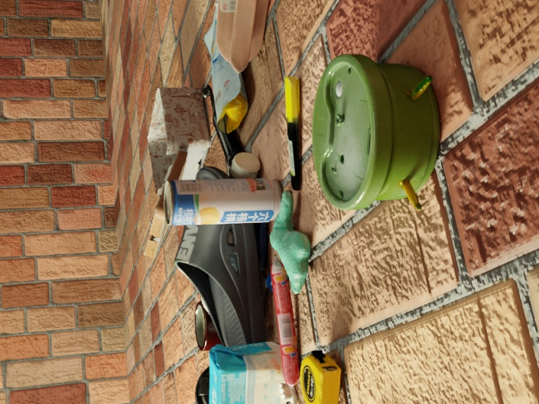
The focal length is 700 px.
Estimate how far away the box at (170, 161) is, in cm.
122.2
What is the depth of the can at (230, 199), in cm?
82.9
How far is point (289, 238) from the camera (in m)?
0.753
